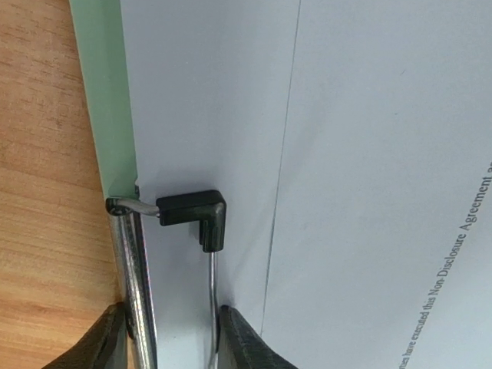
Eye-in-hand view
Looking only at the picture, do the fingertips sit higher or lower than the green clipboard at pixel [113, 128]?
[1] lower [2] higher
1

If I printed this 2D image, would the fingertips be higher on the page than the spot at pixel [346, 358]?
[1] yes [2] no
1

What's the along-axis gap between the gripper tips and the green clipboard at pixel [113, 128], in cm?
1.1 cm

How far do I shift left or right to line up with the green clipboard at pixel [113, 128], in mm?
Left by 13 mm

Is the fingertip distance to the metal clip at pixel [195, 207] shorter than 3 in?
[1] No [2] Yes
2

